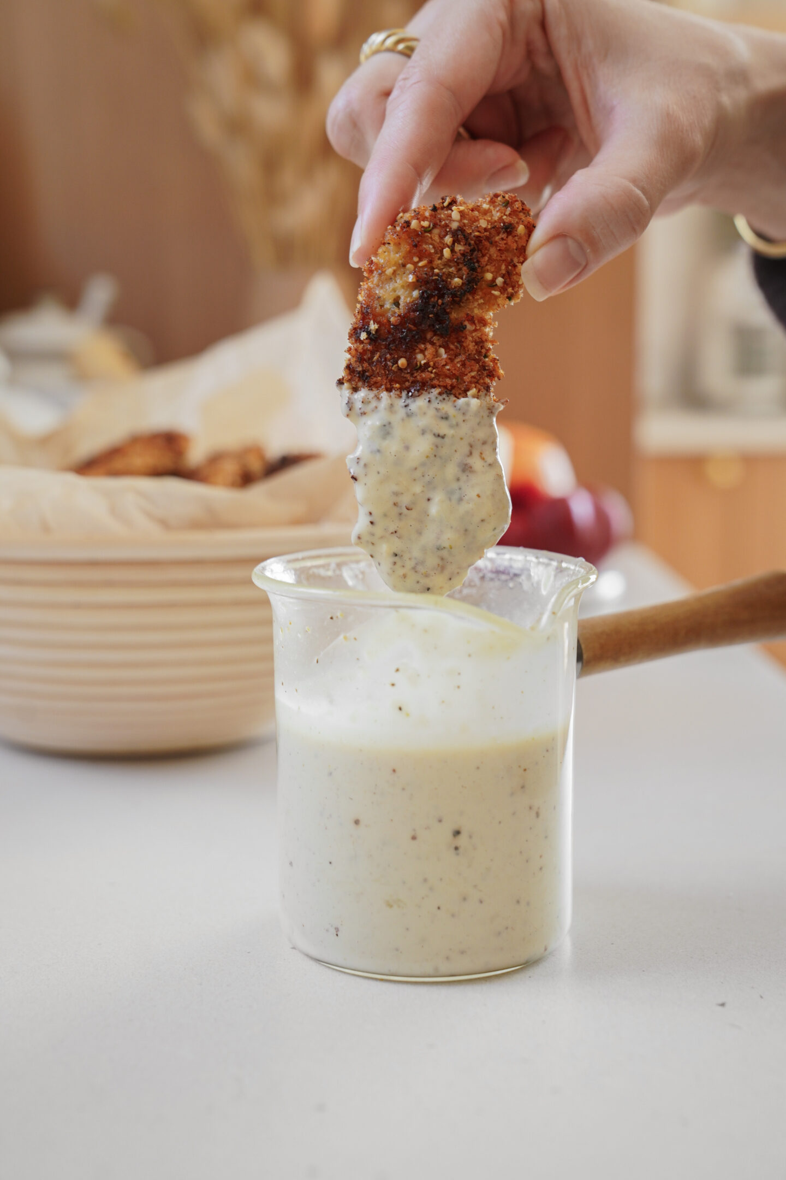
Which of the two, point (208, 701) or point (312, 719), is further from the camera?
point (208, 701)
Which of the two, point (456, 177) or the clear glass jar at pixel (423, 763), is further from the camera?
point (456, 177)
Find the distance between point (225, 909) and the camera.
~18.6 inches
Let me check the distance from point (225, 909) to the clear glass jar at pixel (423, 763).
~3.5 inches
